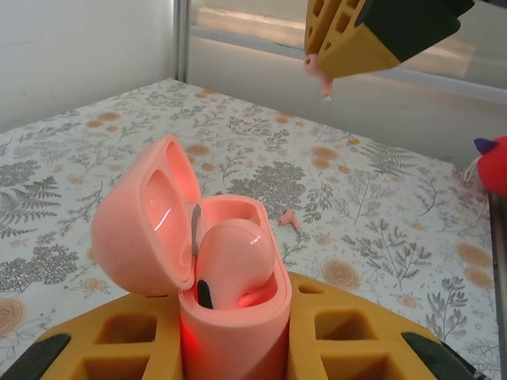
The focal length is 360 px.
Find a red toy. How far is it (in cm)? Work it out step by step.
Location: (501, 164)
Edge pixels: (499, 137), (499, 195)
Size in pixels = 195 - 137 = 58 px
Real size ≈ 8.7 cm
Depth = focal length · real size / size in pixels = 360 · 8.7 / 58 = 54.0 cm
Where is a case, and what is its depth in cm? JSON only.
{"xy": [232, 316], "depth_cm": 6.2}
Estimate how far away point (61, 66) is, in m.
0.681
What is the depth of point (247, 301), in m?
0.072
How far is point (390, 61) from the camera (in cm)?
18.5
